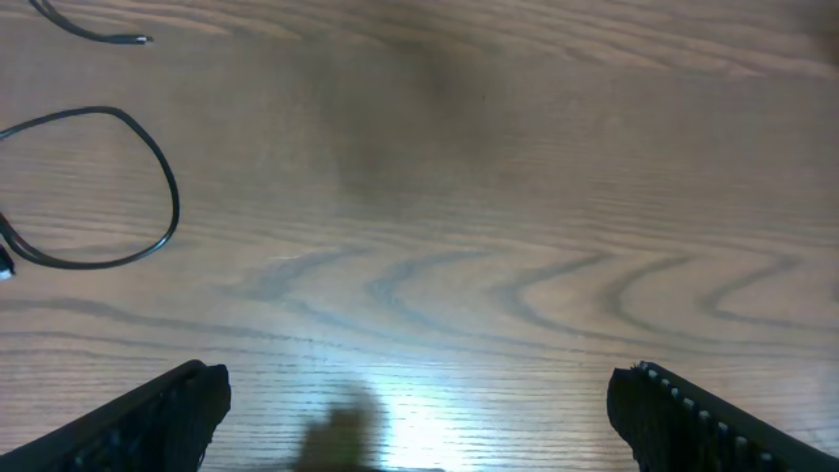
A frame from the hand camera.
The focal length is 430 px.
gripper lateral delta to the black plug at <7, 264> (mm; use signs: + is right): -325
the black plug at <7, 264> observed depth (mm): 331
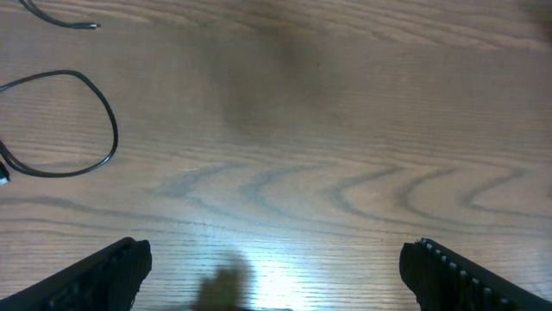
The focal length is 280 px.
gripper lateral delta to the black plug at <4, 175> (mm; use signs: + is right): -324
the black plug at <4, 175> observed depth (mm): 330
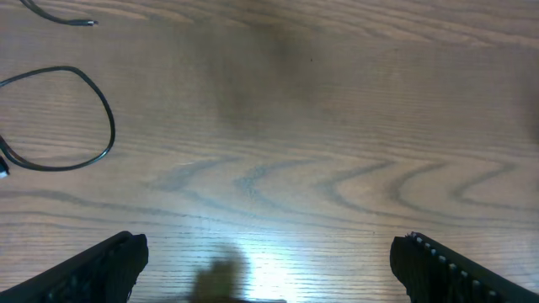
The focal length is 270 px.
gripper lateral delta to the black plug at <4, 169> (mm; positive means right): -324
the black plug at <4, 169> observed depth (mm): 329
